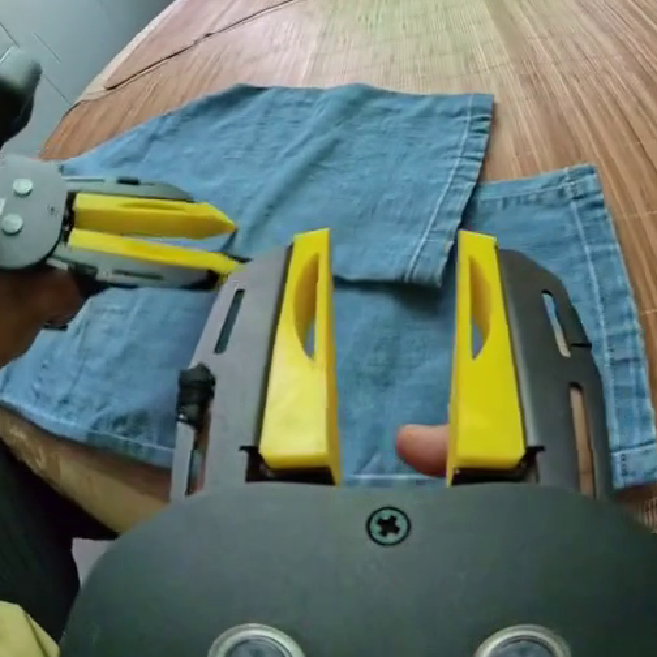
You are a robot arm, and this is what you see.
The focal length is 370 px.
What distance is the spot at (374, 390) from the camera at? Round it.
24 cm

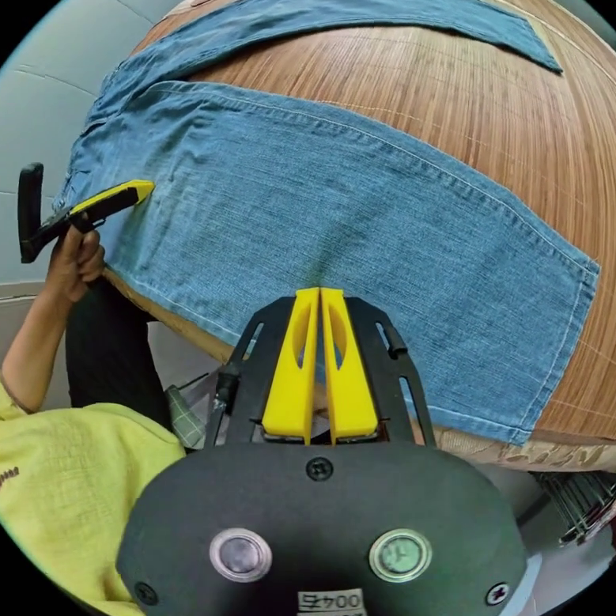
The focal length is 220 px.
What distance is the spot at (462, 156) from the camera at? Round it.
15 cm

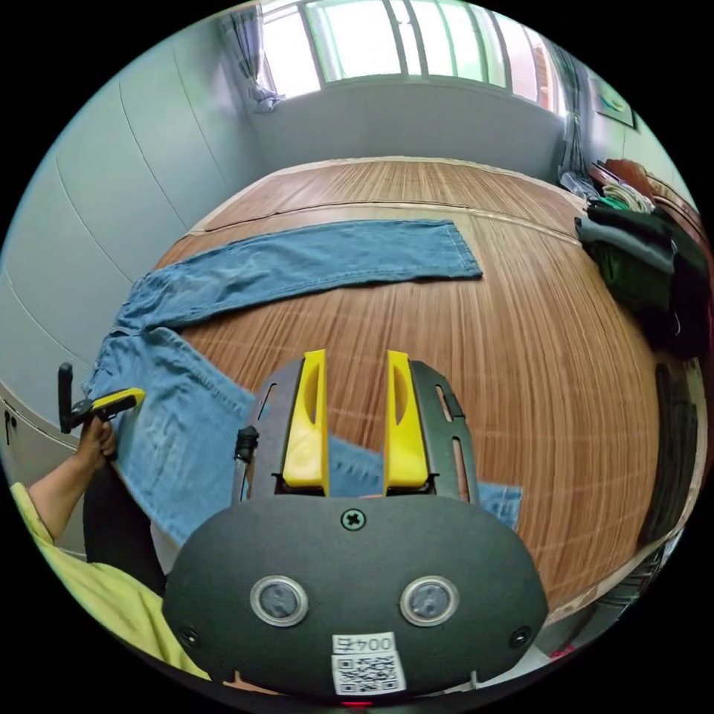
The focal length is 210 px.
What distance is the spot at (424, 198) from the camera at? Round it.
51 cm

